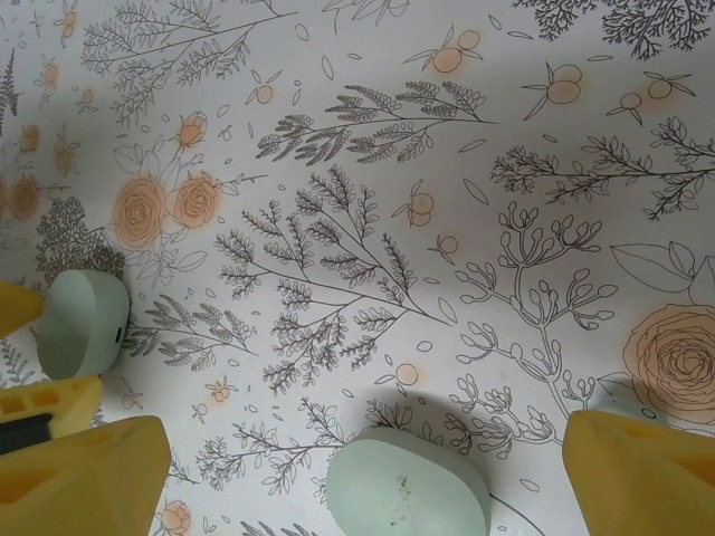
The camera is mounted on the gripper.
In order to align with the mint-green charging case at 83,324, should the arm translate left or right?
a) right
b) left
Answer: b
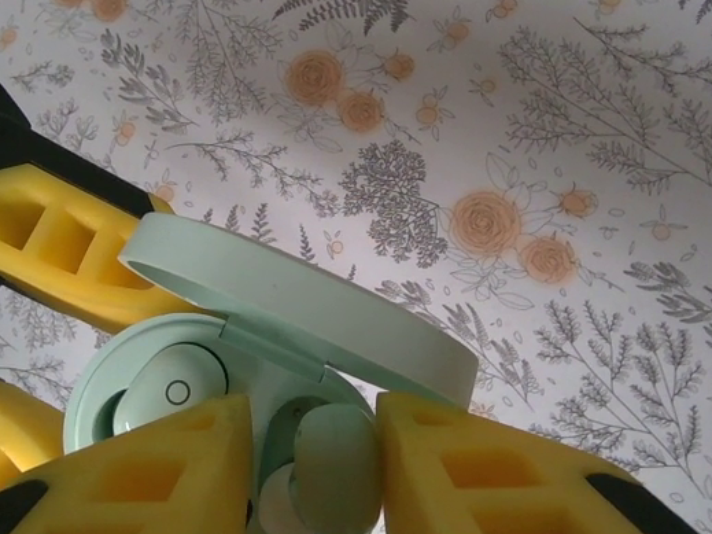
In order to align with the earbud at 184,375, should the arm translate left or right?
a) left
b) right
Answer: a
